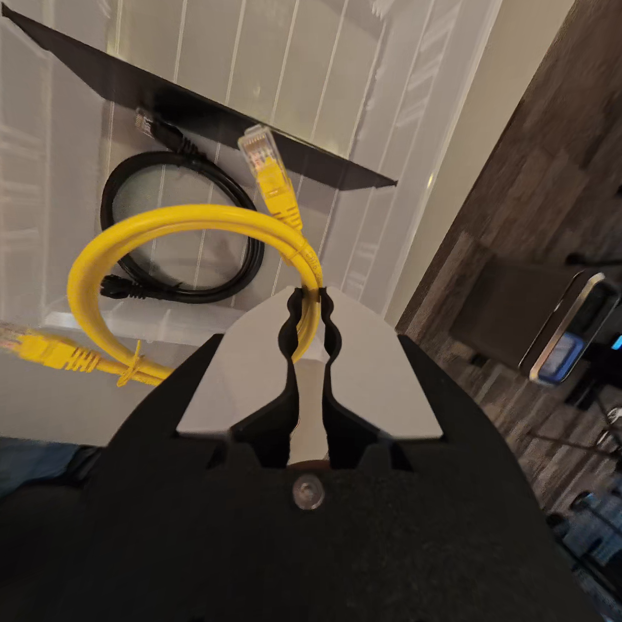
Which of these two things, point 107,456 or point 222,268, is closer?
point 107,456

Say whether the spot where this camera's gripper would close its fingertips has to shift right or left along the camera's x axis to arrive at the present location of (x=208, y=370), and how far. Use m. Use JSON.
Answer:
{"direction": "left", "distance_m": 0.031}

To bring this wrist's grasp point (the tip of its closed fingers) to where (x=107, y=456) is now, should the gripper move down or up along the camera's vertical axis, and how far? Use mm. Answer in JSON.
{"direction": "down", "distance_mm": 43}

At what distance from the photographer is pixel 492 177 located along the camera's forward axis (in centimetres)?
106.4

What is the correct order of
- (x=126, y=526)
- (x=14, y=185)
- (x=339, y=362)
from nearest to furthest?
(x=126, y=526) → (x=339, y=362) → (x=14, y=185)

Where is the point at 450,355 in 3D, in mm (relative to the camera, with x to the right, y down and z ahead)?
(712, 228, 1328)

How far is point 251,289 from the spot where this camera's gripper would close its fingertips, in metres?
0.12

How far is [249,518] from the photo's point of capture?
0.149ft

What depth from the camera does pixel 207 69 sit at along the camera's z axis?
0.611ft

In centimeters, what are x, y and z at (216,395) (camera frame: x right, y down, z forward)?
(-2.6, 2.3, 7.1)

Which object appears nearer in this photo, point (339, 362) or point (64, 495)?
point (339, 362)

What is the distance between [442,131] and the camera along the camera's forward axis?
152mm

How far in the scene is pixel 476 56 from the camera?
140 mm

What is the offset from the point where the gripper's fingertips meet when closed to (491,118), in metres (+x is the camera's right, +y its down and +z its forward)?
(0.180, -0.181, 0.117)

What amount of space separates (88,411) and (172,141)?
24.3 centimetres

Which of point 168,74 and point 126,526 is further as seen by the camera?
point 168,74

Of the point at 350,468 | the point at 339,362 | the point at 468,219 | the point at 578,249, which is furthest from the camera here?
the point at 578,249

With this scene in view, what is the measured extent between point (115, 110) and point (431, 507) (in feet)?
0.88

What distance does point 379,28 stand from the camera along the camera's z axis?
0.21 meters

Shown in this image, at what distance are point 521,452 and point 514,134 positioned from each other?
199.9 cm

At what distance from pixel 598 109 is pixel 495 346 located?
43.25 inches

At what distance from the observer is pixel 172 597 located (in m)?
0.04

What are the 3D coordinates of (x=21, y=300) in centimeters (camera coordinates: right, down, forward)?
(-16.2, -0.6, 14.6)

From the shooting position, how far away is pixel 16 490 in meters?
0.25

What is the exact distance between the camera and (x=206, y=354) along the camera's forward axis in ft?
0.28

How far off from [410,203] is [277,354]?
0.14m

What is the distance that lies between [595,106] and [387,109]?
1.60 metres
